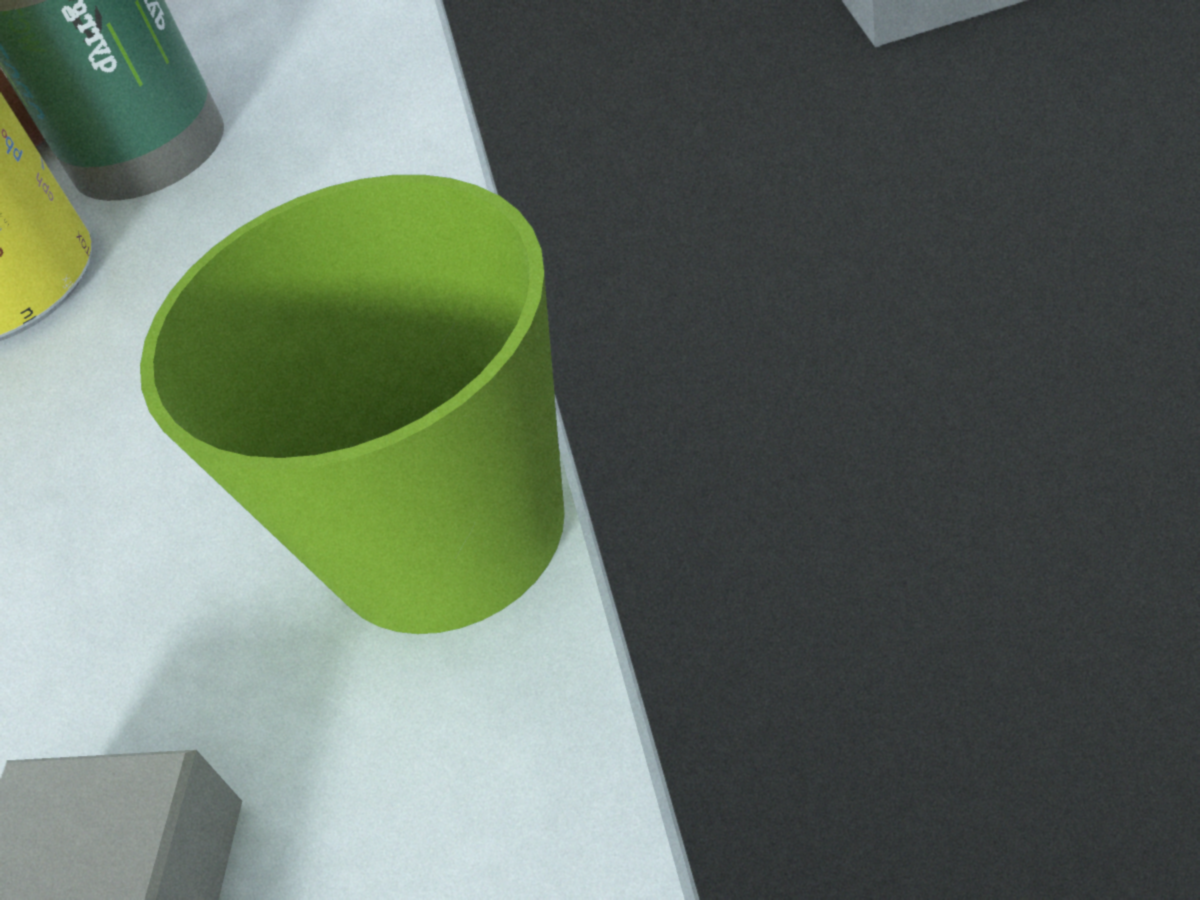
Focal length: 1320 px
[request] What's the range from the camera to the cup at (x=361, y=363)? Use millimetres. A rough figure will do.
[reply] 335 millimetres.
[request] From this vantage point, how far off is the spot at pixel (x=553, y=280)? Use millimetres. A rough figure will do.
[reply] 1440 millimetres.
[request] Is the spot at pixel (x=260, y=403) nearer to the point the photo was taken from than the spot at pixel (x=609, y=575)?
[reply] Yep.
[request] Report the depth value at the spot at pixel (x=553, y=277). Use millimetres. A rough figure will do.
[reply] 1444 millimetres.
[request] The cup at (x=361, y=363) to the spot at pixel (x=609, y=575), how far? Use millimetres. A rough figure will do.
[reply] 844 millimetres.
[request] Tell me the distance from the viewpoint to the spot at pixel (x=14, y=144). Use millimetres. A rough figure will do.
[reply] 407 millimetres.
